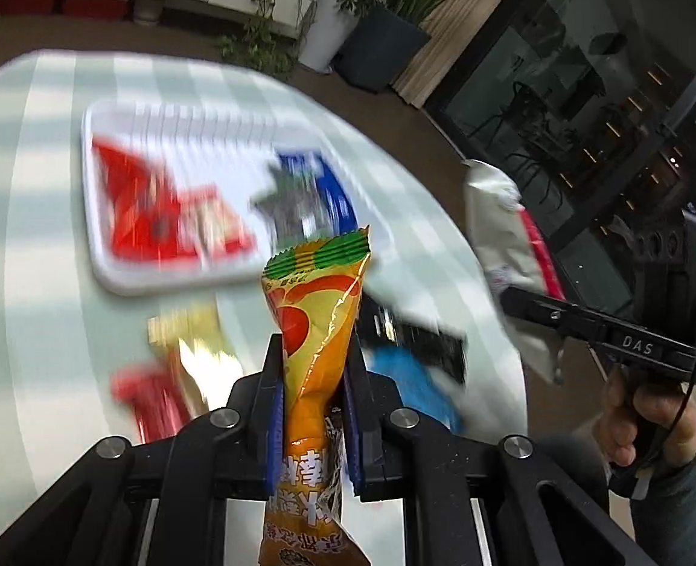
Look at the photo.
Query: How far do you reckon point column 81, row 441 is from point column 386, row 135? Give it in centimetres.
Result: 215.4 cm
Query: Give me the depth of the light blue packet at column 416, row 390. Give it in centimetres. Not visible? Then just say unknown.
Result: 30.5 cm
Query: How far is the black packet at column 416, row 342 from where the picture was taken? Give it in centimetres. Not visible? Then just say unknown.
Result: 34.7 cm
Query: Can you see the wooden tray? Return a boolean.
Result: false
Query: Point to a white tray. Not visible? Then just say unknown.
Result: column 132, row 275
